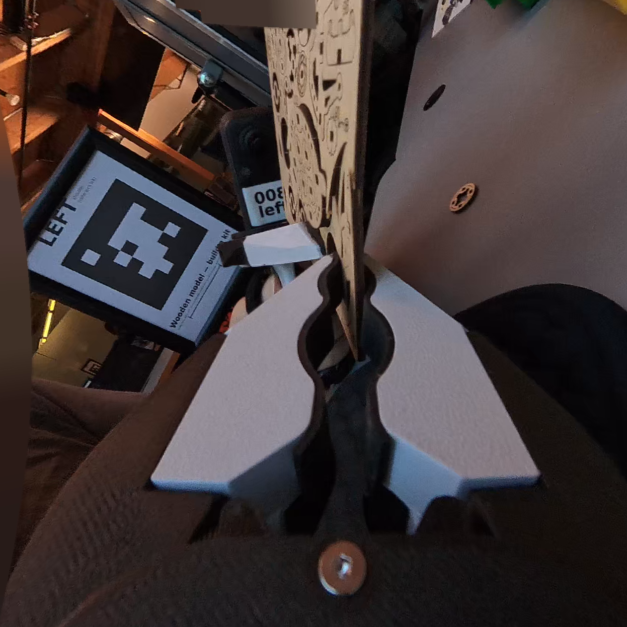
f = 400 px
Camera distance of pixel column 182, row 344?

26.8 inches

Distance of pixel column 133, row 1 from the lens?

18.8 inches

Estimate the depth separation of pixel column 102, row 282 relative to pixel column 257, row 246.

17.5 inches

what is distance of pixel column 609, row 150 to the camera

6.4 inches

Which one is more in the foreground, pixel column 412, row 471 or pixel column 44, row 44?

pixel column 412, row 471

